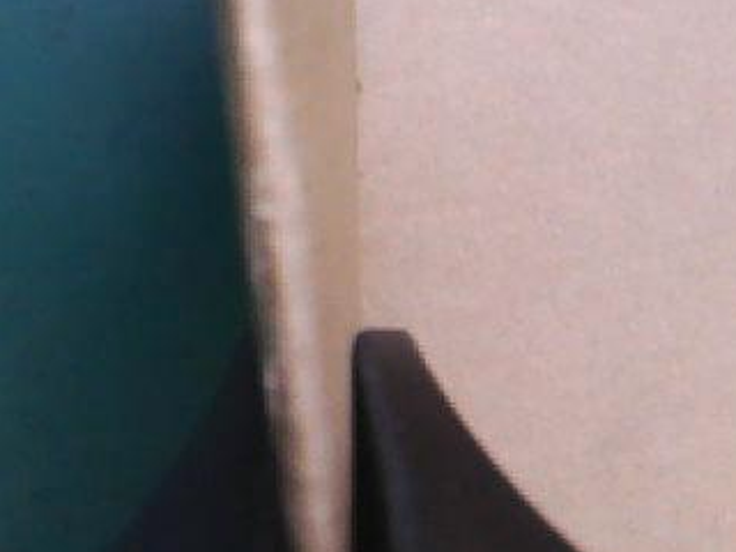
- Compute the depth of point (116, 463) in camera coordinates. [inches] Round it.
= 7
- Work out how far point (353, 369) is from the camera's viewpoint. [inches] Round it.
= 4
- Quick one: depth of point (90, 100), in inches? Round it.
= 7
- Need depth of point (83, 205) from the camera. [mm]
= 173
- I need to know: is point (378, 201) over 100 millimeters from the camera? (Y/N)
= Y
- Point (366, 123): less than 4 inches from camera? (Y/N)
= N
